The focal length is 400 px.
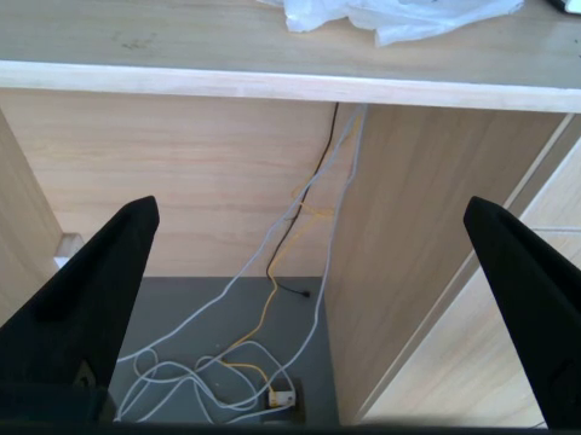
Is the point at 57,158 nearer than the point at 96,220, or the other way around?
the point at 57,158

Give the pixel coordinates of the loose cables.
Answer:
(262, 363)

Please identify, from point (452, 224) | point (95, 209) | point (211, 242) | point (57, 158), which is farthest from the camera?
point (211, 242)

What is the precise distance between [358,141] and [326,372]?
63.1 centimetres

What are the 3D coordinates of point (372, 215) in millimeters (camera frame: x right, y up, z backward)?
(161, 2, -790)

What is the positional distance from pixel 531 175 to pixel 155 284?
3.638 feet

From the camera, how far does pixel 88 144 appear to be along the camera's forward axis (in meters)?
0.89

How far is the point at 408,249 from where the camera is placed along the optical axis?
2.028ft

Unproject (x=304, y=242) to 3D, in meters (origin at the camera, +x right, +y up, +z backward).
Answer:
(0.041, -0.073, -1.153)

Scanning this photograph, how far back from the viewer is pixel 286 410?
1.03 m

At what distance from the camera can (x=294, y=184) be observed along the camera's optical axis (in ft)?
3.29

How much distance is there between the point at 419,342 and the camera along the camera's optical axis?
56.5cm

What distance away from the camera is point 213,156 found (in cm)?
93.0

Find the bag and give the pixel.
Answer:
(383, 15)

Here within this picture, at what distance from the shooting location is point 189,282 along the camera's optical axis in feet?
4.06

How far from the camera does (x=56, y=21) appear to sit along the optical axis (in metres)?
0.24

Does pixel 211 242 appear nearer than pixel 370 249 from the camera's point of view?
No

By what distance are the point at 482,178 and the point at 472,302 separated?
0.495ft

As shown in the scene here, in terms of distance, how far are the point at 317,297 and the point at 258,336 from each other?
0.710ft
